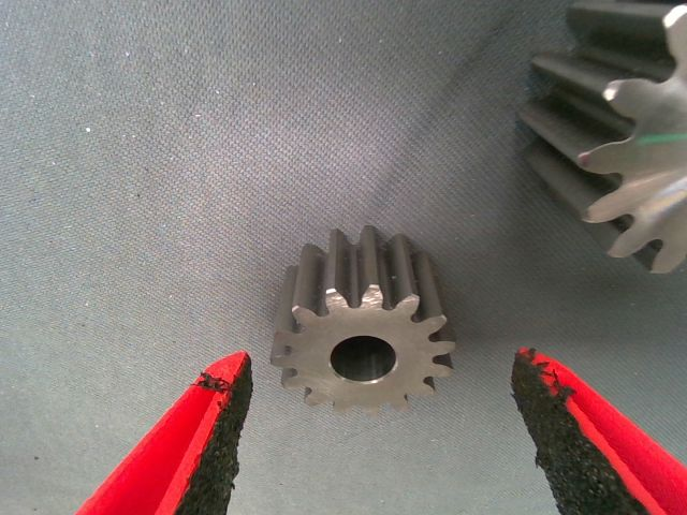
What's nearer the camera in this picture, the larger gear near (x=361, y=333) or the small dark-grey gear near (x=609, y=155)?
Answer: small dark-grey gear
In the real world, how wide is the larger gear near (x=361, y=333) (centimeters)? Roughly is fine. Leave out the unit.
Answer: 4
